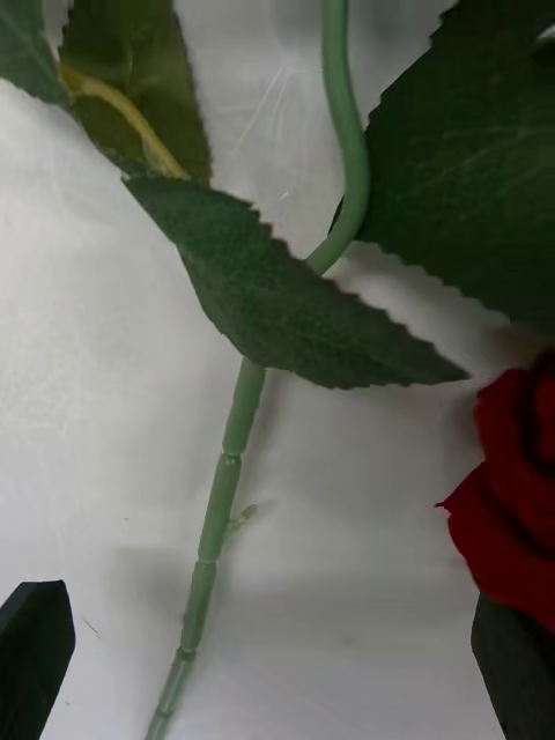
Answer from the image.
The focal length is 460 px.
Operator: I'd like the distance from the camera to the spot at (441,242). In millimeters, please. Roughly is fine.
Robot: Around 79 millimeters.
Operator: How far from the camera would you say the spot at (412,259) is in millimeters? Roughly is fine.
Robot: Around 84 millimeters.
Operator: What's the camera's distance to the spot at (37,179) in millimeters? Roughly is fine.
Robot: Around 103 millimeters.
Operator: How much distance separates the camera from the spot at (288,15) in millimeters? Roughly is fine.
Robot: Around 91 millimeters.
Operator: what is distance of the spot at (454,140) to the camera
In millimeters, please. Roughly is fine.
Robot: Around 73 millimeters.
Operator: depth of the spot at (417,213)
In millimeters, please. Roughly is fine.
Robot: Around 80 millimeters.
